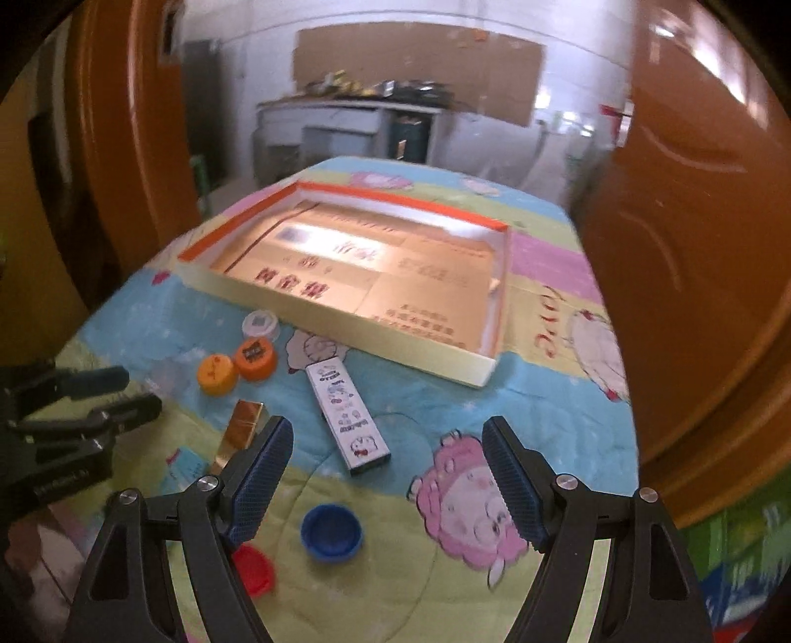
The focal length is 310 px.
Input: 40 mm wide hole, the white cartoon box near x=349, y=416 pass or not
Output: yes
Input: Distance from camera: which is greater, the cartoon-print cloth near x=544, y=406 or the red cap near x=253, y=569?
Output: the cartoon-print cloth
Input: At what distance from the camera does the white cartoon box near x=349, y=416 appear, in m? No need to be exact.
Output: 0.17 m
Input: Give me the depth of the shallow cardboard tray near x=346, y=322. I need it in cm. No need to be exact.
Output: 21 cm
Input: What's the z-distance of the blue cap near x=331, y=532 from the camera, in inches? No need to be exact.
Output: 5 in
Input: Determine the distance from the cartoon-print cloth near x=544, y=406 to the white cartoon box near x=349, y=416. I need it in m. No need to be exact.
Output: 0.14 m
